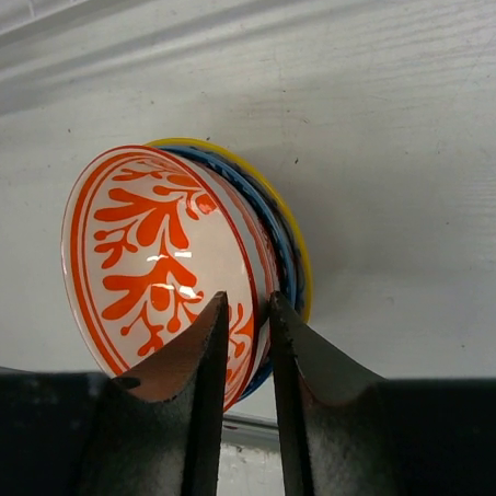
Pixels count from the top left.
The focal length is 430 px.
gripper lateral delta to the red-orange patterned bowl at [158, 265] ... left: 5 cm
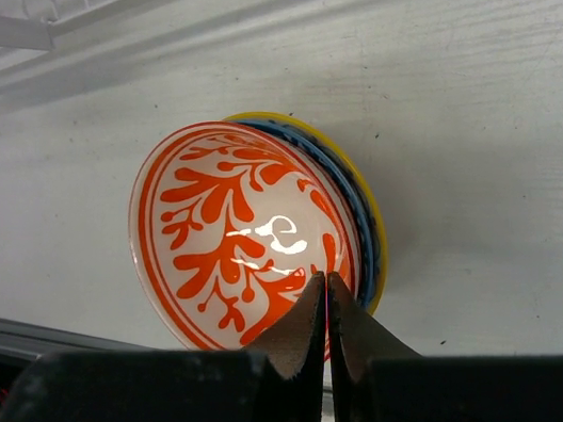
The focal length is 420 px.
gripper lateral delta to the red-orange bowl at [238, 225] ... left: 5 cm
